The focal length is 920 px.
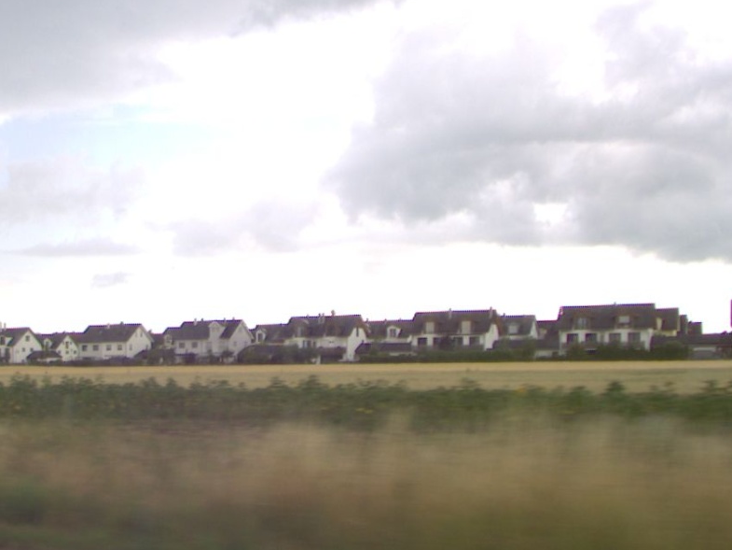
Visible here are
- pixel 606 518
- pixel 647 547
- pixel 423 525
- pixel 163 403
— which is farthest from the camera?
pixel 163 403

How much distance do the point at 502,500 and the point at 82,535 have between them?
3703 millimetres

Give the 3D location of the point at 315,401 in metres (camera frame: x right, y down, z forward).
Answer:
(-1.50, 3.55, 26.98)

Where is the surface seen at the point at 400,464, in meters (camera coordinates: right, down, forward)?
(0.27, 1.52, 7.67)

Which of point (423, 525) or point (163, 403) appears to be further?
point (163, 403)

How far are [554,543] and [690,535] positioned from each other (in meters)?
1.01

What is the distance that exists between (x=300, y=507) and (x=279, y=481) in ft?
1.46

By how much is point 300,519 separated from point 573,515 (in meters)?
2.08

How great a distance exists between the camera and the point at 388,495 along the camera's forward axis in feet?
25.3

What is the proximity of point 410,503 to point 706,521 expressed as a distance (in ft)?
6.96

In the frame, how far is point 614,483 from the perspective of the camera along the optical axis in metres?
6.90

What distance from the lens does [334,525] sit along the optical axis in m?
7.43

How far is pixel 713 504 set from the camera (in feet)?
21.9

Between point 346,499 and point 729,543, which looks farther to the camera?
point 346,499

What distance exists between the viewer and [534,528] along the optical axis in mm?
7088

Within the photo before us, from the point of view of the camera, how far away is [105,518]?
27.0 ft

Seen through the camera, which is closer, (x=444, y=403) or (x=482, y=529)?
(x=482, y=529)

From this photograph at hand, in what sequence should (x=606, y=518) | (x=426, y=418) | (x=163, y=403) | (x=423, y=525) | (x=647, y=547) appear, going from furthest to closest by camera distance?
(x=163, y=403) > (x=426, y=418) > (x=423, y=525) > (x=606, y=518) > (x=647, y=547)

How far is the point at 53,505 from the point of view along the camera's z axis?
823 centimetres

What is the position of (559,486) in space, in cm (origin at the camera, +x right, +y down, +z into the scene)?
(141, 153, 708)

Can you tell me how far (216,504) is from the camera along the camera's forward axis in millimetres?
7884

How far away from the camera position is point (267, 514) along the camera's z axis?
309 inches

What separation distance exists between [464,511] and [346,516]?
104 centimetres
